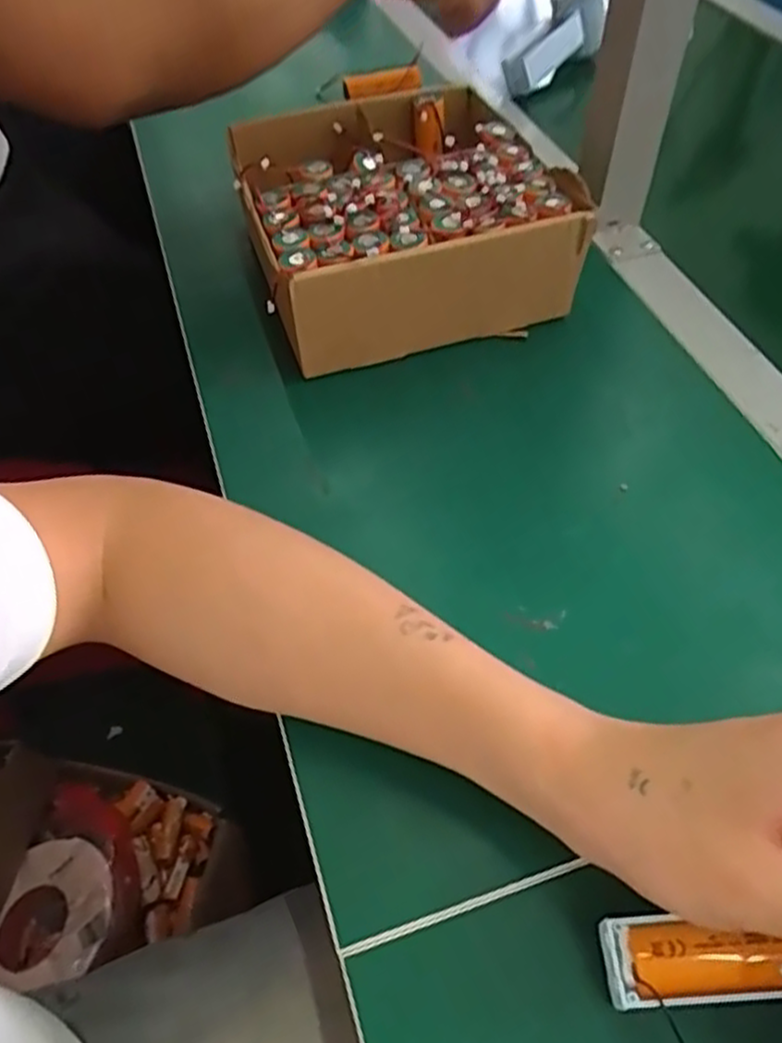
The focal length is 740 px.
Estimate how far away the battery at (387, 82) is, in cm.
63.5
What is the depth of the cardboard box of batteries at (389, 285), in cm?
48.6
